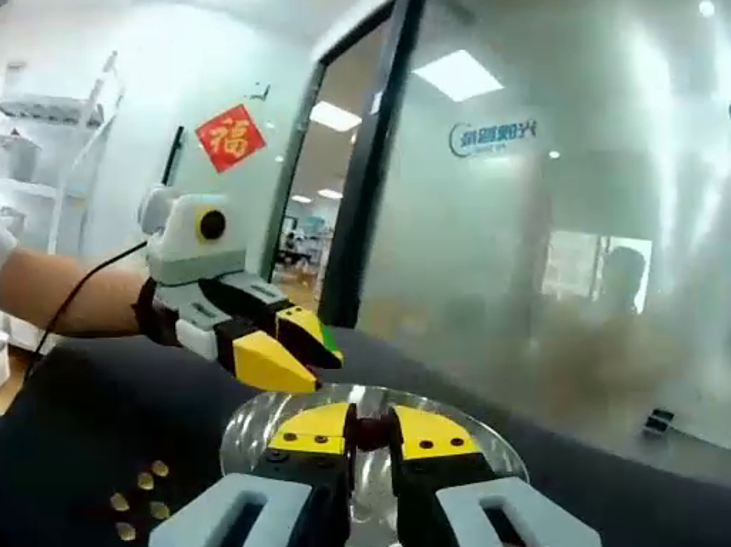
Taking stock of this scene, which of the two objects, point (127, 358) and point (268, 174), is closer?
point (127, 358)

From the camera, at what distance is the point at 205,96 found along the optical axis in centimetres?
146.0

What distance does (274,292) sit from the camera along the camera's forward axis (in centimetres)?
22.0

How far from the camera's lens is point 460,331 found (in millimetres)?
606

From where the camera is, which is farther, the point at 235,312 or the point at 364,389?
the point at 364,389

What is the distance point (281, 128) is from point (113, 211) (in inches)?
47.77

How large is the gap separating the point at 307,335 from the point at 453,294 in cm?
50.9

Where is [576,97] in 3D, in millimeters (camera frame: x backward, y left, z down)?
(-397, -405, -334)

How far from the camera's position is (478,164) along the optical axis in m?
0.603

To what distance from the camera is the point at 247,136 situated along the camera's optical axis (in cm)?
160.5

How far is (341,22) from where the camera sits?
1452 mm

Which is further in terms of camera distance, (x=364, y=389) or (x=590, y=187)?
(x=590, y=187)

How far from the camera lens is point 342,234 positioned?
948 mm

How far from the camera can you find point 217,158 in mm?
1557

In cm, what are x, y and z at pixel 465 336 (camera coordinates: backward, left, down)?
(-59.4, -20.7, 13.3)

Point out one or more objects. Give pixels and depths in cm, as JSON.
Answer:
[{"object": "red paper sign", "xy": [230, 137], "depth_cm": 156.5}, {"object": "dark red candy", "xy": [369, 426], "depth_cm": 10.4}]

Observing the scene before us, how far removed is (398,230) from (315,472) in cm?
78.4

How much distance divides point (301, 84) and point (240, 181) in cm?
77.2
